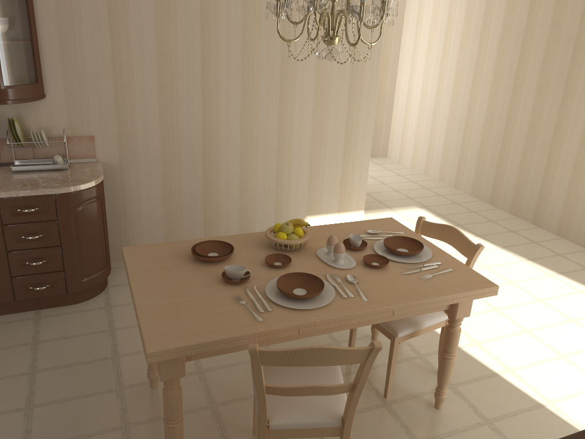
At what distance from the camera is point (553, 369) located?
3.02 meters

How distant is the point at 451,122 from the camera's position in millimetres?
6310

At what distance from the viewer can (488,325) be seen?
11.3 ft

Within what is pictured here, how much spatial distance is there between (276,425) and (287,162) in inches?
105

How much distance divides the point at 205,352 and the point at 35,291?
77.4 inches

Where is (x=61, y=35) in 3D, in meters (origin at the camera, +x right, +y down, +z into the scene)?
(-1.52, -1.21, 3.32)

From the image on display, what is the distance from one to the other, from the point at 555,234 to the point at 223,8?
150 inches

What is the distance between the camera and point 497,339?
3.29 metres

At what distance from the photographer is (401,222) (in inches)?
203

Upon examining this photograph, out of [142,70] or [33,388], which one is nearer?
[33,388]

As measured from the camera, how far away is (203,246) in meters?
2.49

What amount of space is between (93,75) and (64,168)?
669 mm

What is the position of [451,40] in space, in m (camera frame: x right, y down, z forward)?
(1.94, -2.17, 6.17)

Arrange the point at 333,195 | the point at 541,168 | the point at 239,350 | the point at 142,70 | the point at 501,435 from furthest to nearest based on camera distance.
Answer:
the point at 541,168
the point at 333,195
the point at 142,70
the point at 501,435
the point at 239,350

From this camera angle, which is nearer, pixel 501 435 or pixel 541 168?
pixel 501 435

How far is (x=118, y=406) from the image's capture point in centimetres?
256

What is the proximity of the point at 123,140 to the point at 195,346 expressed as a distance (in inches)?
92.5

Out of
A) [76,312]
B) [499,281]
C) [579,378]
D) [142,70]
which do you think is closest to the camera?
[579,378]

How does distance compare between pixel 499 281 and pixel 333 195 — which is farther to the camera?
pixel 333 195

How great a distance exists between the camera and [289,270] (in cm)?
235

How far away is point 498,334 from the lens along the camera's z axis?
3.34 meters

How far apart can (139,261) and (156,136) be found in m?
1.67

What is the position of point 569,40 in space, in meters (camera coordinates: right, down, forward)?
(2.58, -1.66, 4.72)
